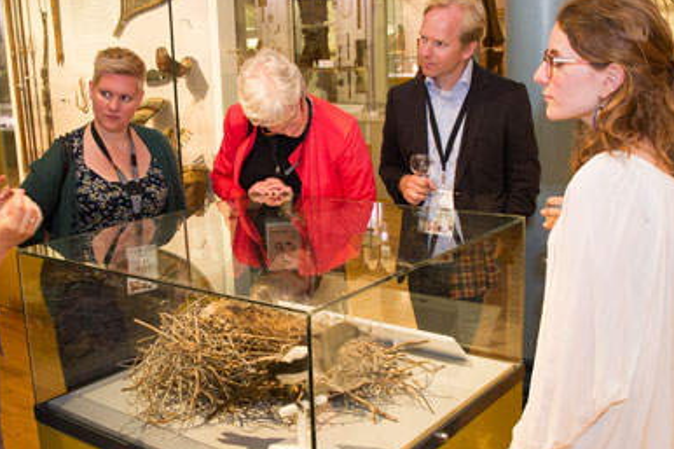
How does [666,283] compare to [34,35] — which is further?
[34,35]

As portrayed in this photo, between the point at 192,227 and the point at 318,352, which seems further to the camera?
the point at 192,227

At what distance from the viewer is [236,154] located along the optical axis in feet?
10.1

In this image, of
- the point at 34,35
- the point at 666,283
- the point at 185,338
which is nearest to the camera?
the point at 666,283

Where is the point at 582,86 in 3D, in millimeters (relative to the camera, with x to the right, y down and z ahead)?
(468, -263, 1552)

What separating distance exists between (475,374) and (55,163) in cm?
157

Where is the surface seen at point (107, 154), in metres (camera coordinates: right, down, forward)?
(-0.81, -0.25, 2.79)

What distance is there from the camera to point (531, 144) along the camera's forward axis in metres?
3.10

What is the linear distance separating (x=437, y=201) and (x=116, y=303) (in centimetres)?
130

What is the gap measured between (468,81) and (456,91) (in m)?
0.06

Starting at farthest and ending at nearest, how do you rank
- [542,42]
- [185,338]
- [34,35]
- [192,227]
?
[34,35]
[542,42]
[192,227]
[185,338]

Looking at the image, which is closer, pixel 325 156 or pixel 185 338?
pixel 185 338

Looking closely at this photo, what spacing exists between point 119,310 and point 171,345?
177 millimetres

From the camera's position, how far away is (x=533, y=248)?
12.9ft

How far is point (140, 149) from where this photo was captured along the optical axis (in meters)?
2.88

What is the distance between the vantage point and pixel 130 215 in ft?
9.22

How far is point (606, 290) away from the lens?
1420 mm

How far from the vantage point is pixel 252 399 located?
181cm

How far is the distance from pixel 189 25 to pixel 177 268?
2.78 m

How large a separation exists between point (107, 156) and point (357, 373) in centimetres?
146

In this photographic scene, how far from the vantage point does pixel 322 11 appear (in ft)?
24.8

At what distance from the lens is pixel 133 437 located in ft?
6.29

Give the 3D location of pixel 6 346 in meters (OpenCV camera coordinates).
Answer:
(-2.25, 0.83, 5.35)
